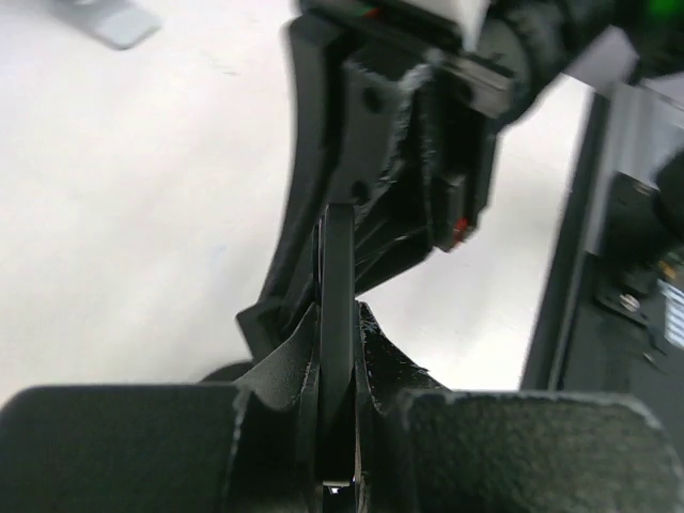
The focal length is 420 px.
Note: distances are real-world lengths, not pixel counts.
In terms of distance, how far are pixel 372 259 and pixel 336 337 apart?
0.258 ft

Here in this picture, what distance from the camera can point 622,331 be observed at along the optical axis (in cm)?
41.6

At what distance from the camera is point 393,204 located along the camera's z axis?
0.164 meters

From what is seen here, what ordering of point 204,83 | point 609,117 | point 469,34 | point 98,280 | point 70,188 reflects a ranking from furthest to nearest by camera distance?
point 609,117
point 204,83
point 70,188
point 98,280
point 469,34

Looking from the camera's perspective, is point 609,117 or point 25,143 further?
point 609,117

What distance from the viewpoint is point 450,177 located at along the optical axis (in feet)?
0.479

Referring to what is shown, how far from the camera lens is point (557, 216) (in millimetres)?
467

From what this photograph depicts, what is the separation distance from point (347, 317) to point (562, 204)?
458 millimetres

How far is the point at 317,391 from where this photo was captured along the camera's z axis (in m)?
0.082

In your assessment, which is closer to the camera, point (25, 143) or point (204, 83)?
point (25, 143)

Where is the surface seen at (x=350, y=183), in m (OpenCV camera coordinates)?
(0.002, -0.030, 0.159)

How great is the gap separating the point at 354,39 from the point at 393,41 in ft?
0.060

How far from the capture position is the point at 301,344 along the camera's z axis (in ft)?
0.334

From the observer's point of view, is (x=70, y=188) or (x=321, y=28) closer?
(x=321, y=28)

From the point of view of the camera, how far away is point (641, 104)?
1.897ft

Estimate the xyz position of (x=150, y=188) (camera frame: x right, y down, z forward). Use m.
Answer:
(-0.184, -0.070, 0.394)

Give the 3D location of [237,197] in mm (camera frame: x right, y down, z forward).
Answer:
(-104, -64, 407)

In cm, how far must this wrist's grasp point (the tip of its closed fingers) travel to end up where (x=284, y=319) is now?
4.9

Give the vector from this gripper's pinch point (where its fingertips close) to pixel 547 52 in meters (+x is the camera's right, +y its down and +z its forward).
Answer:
(0.077, -0.095, 0.005)

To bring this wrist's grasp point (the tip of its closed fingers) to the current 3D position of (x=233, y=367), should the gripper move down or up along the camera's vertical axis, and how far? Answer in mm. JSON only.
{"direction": "down", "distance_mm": 67}

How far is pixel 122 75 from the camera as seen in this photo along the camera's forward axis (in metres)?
0.444

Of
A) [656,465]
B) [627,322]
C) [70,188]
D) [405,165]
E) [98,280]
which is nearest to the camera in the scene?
[656,465]

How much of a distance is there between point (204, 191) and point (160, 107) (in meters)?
0.115

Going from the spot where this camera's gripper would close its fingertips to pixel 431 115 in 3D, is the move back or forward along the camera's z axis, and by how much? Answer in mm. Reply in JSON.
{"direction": "back", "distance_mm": 19}

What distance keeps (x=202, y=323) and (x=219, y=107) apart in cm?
23.9

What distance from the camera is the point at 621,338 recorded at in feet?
1.356

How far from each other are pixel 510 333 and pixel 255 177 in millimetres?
290
